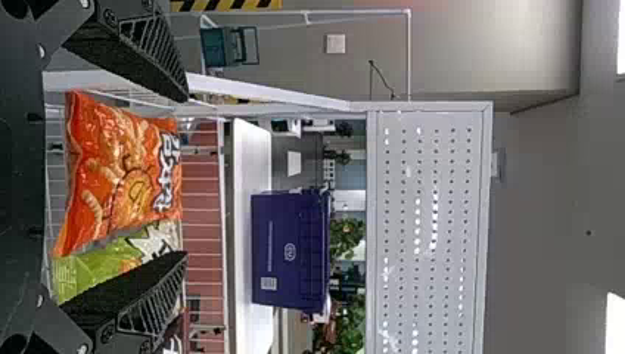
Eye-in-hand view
Operator: Work out whether point (621, 195) or the orange bag at (109, 168) is the more distant one.
Robot: Point (621, 195).
Operator: distance camera point (522, 123)
No need to be exact.
Robot: 2.6 meters.
Operator: Which of point (506, 43) or point (440, 108) is the shorter distance from the camera?
Robot: Point (440, 108).
